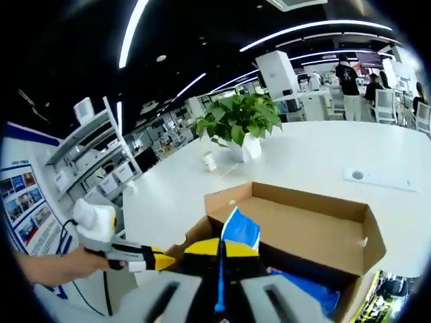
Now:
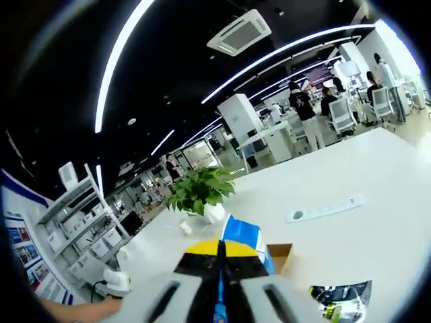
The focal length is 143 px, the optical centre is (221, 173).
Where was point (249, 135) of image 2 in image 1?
[284, 93]
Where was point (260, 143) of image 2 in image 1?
[293, 105]
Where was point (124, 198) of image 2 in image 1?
[143, 137]
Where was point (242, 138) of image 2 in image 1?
[276, 95]
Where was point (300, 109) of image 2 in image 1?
[345, 82]
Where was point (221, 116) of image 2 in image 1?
[258, 69]
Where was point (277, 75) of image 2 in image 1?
[323, 46]
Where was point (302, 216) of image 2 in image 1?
[362, 178]
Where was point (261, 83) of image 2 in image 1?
[305, 48]
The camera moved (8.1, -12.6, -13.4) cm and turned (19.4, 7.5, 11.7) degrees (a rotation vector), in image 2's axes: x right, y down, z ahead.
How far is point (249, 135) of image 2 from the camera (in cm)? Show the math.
Same point in image 1: (284, 93)
Lens distortion: too large to triangulate
Depth ≈ 543.6 cm
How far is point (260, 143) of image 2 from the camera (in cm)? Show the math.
Same point in image 1: (293, 105)
Lens distortion: too large to triangulate
Depth ≈ 426.8 cm
